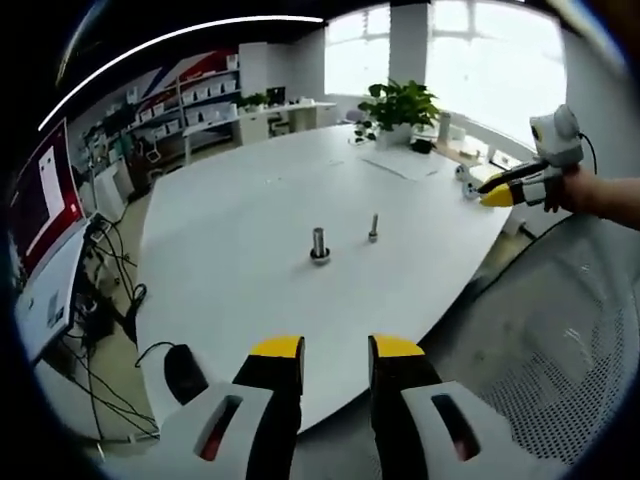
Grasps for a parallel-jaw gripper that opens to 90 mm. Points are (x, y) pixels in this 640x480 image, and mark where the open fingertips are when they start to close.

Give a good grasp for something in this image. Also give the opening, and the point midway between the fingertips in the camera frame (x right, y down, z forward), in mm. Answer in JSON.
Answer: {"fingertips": [[364, 224], [384, 231]], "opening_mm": 44, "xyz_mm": [84, -31, 413]}

